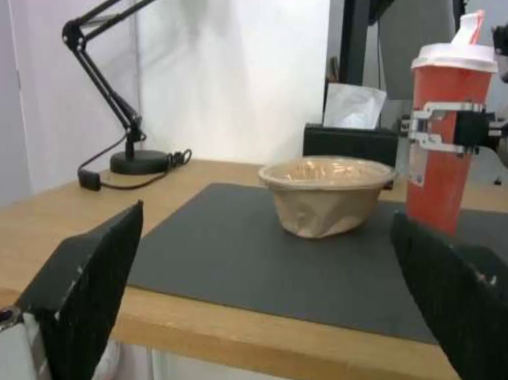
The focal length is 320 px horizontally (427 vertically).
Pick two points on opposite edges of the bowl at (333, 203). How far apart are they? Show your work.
True size ≈ 12.1 cm
Edges: (322, 157), (340, 232)
Apparent size = √((340 - 322)² + (232 - 157)²) = 77 px
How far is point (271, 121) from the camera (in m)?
0.88
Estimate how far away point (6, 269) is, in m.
0.37
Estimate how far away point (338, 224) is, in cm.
44.7
